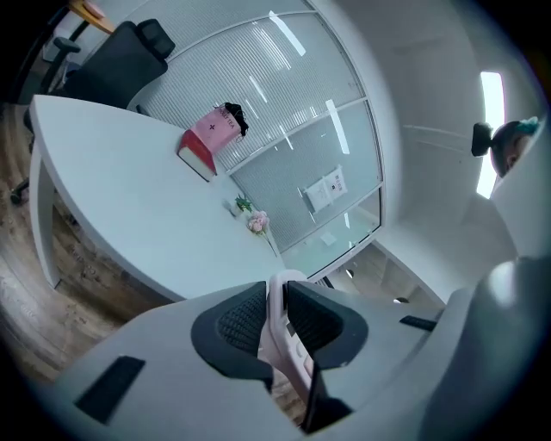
The z-distance from the camera to the calculator at <278, 296> is ten centimetres.
The range from the camera to the surface at <263, 139> is ninety-seven centimetres.
Along the camera's viewing axis, the surface at <300, 171> is one hundred nineteen centimetres out.
Looking through the camera, the surface at <182, 276> is about seventeen centimetres away.
The z-distance from the camera to the surface at <233, 224> is fifty-one centimetres.
Seen from the camera, the surface at <213, 215> lies at a depth of forty centimetres.
The camera sees the surface at <222, 232> at a depth of thirty-nine centimetres.
